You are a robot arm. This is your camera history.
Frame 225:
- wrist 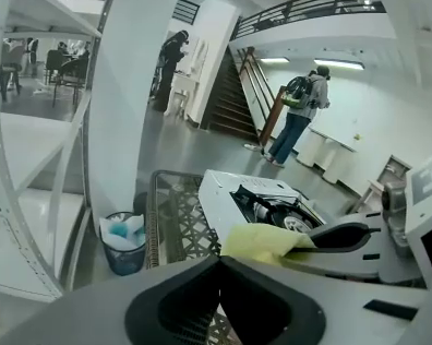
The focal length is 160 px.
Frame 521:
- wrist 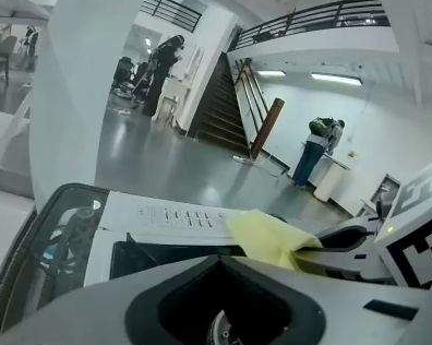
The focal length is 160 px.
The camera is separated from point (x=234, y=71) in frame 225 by 4.29 m.
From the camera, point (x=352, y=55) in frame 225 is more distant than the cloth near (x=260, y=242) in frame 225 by 2.14 m.
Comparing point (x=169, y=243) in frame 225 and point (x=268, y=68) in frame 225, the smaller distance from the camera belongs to point (x=169, y=243) in frame 225.
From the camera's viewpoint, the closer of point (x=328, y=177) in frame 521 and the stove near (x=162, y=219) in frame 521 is the stove near (x=162, y=219) in frame 521.
